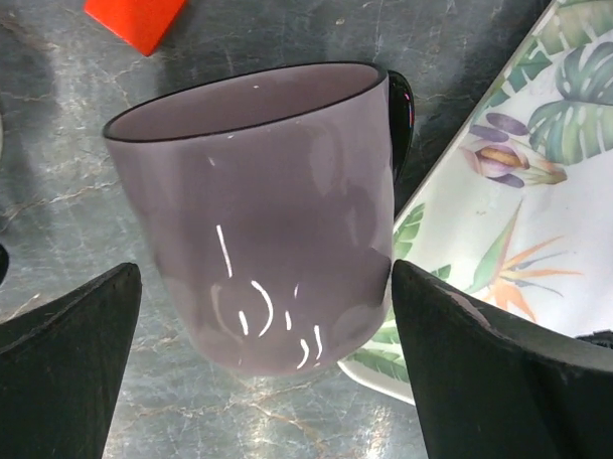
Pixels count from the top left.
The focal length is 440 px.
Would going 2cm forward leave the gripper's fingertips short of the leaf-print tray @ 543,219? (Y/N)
Y
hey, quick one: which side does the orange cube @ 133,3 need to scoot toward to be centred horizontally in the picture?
Right
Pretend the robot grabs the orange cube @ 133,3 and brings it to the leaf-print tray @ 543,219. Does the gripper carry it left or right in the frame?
Right
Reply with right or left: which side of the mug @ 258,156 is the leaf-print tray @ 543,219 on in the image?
Right
